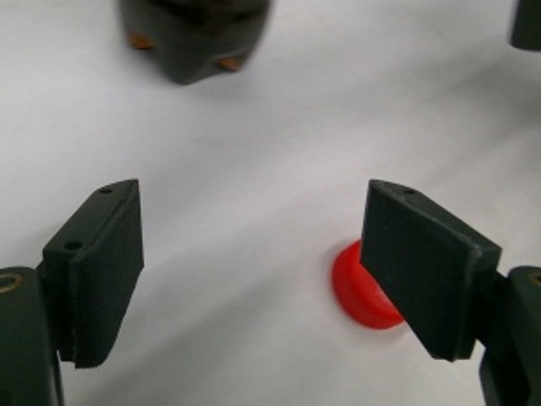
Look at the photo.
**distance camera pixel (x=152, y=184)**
Approximately 5.2 in.

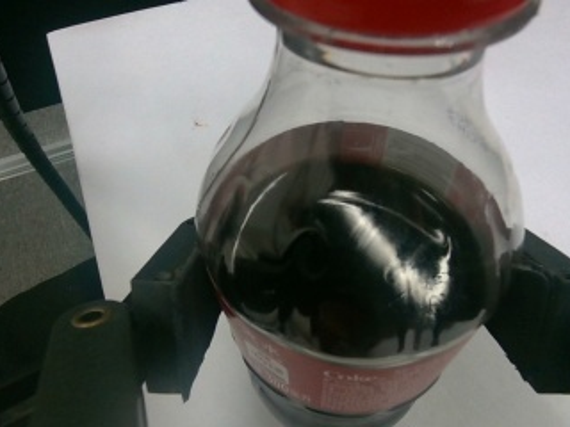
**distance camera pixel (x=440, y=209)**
Approximately 2.6 in.

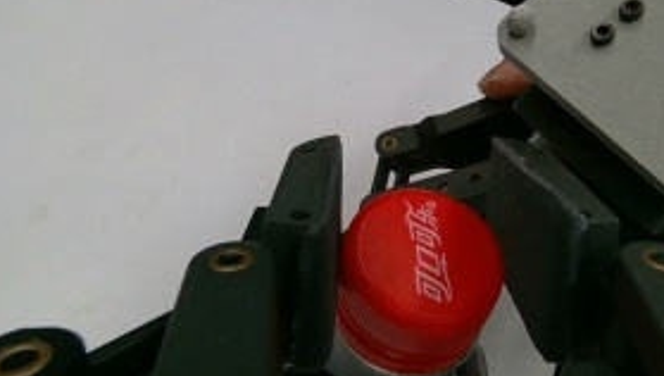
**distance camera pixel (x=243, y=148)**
Approximately 13.2 in.

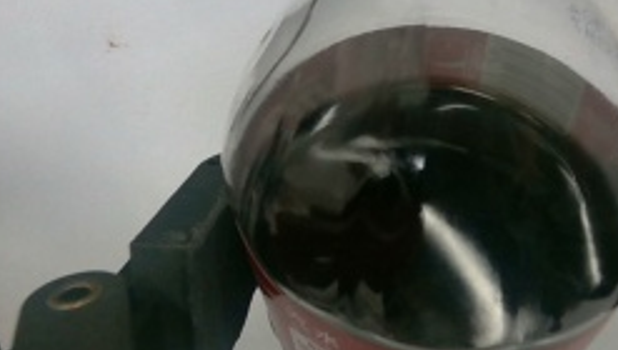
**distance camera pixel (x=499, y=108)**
Approximately 2.5 in.

